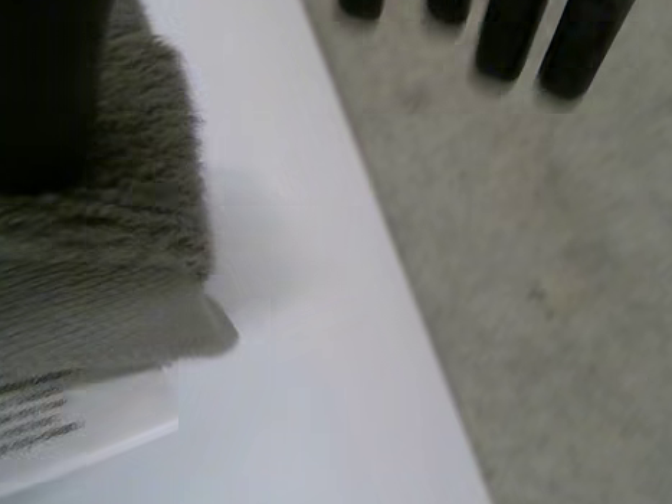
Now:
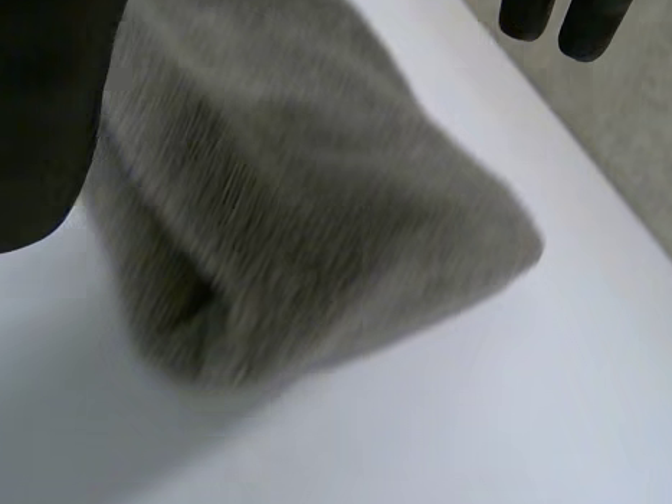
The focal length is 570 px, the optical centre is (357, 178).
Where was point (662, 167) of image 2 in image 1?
[390, 90]
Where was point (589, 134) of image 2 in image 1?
[332, 40]
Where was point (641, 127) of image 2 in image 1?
[381, 42]
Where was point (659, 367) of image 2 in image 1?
[281, 271]
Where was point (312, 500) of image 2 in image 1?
out of view
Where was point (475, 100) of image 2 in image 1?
out of view
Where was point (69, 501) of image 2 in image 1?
out of view
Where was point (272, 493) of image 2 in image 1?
out of view
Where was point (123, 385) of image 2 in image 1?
out of view
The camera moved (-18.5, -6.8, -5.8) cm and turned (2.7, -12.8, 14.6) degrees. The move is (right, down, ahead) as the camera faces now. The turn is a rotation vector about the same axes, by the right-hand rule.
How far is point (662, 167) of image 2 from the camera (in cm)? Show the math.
Match in image 1: (390, 90)
Lens distortion: small
Corrected for the turn = (390, 90) rotated by (-2.7, 12.8, -14.6) degrees = (499, 93)
Disparity in x = 499 - 662 = -163 px
Pixels from centre = 499 - 357 = 142 px
Depth = (focal length * move right - pixels from centre * move ahead) / disparity = (570 * (-18.5) - 142 * (-5.8)) / (-163) = (-10545 - (-823.6)) / (-163) = -9721.4 / (-163) = 59.6 cm
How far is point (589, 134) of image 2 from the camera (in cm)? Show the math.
Match in image 1: (332, 40)
Lens distortion: small
Corrected for the turn = (332, 40) rotated by (-2.7, 12.8, -14.6) degrees = (428, 61)
Disparity in x = 428 - 589 = -161 px
Pixels from centre = 428 - 357 = 71 px
Depth = (focal length * move right - pixels from centre * move ahead) / disparity = (570 * (-18.5) - 71 * (-5.8)) / (-161) = (-10545 - (-411.8)) / (-161) = -10133.2 / (-161) = 62.9 cm
